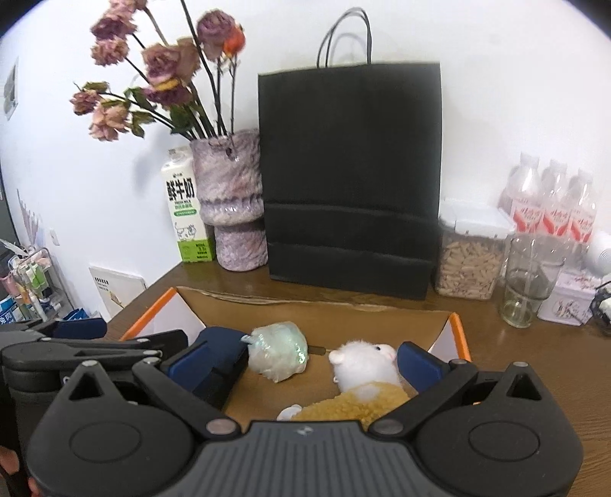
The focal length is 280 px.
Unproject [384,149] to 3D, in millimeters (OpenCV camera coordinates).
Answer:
(97, -156, 319)

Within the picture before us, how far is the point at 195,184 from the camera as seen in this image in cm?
47.4

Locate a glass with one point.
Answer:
(529, 279)

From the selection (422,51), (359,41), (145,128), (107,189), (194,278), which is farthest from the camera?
(107,189)

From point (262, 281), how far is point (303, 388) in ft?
0.771

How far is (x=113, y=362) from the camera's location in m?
0.096

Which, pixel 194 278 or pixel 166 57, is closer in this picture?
pixel 166 57

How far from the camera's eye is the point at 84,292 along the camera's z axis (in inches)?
45.15

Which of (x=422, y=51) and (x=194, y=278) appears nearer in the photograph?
(x=422, y=51)

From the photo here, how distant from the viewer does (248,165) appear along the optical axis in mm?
414

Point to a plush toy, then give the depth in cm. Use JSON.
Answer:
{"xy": [363, 377], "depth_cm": 22.8}

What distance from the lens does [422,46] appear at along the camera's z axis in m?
0.303

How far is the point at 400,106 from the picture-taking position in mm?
282

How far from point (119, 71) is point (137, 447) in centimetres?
85.6

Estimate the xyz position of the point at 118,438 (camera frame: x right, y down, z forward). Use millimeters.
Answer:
(-39, 34, 42)

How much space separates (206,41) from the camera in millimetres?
245

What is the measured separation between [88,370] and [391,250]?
374mm

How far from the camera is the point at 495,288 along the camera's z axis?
398 mm

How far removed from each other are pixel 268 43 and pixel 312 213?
0.327 metres
